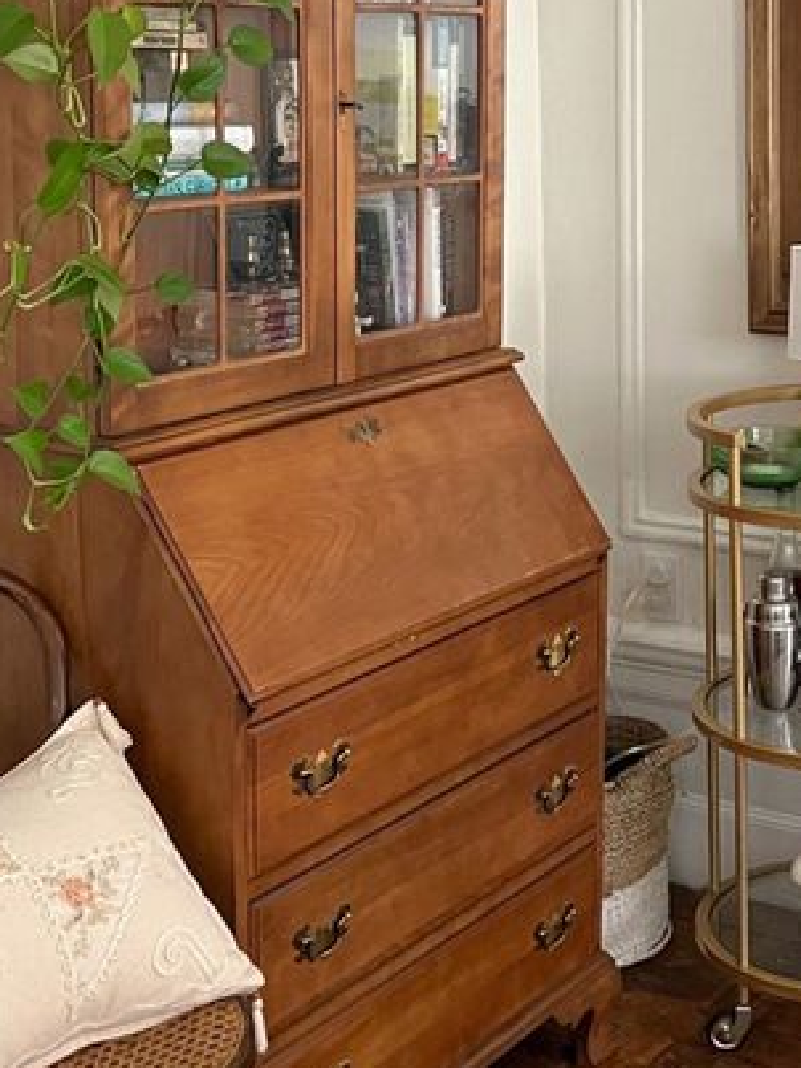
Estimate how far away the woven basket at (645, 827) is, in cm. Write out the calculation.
Edge pixels: (647, 718), (629, 970)
Actual size ≈ 40.0 cm
Size in the image = sqrt((647 - 629)^2 + (970 - 718)^2) = 253 px
Focal length ≈ 2050 px
Distance = focal length * actual size / size in the image = 2050 * 40.0 / 253 = 324.1 cm
